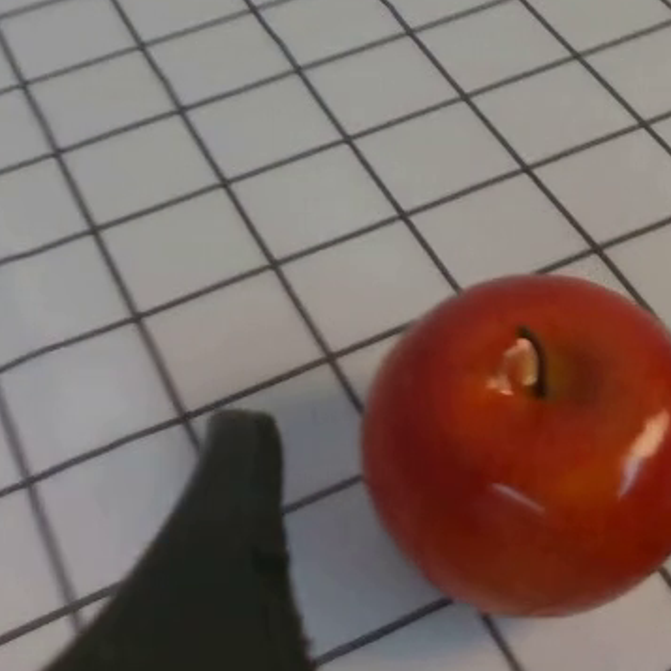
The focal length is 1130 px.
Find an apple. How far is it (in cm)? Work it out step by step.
Location: (540, 448)
Edge pixels: (437, 306), (637, 581)
Span in pixels = √((637 − 437)² + (581 − 306)²) = 340 px
True span ≈ 7.5 cm
Depth = focal length × true span ÷ span in pixels = 1130 × 7.5 ÷ 340 = 24.9 cm
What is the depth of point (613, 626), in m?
0.292
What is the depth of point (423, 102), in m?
0.417
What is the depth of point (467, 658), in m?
0.289
